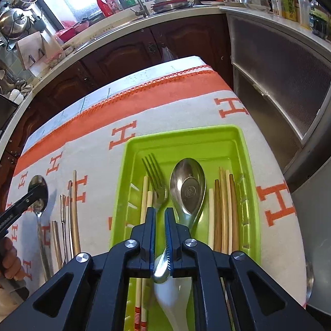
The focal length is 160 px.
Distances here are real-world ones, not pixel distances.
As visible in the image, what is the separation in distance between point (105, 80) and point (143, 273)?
87.0 centimetres

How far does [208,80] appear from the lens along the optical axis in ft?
0.84

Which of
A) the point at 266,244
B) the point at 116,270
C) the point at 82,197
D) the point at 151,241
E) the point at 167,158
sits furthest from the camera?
the point at 82,197

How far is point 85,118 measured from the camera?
310 mm

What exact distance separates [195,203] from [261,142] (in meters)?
0.12

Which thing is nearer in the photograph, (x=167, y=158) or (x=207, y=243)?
(x=207, y=243)

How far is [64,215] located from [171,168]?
180 mm

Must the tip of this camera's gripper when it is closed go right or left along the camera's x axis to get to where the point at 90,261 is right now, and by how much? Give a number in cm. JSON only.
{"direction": "left", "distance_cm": 3.2}

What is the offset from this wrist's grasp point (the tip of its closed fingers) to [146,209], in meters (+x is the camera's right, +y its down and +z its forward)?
(-0.016, 0.004, 0.037)

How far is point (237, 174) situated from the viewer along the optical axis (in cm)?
14.5

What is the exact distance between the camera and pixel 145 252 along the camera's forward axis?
0.236ft

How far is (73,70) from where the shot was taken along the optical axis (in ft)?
1.93

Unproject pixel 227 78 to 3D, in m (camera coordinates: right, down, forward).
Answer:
(0.381, -0.531, 0.792)

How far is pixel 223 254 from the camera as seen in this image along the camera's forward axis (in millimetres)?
71

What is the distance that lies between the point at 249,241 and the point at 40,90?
1.05m

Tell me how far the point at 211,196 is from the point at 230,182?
2.6 centimetres

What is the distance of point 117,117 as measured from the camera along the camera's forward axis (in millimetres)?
270

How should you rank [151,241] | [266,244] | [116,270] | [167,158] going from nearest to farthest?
1. [116,270]
2. [151,241]
3. [266,244]
4. [167,158]

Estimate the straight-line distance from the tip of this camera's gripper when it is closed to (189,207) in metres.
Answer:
0.03

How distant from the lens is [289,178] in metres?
0.54

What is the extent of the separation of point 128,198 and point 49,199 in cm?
19.9

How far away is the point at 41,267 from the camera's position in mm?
163

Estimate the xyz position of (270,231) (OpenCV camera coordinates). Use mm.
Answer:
(107, 64, 120)

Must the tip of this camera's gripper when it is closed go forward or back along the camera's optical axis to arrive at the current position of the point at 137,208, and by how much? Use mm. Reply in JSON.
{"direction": "forward", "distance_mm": 31}

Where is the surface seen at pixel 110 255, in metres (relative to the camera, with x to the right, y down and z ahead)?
(-0.028, 0.045, 0.066)

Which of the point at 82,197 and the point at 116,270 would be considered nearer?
the point at 116,270
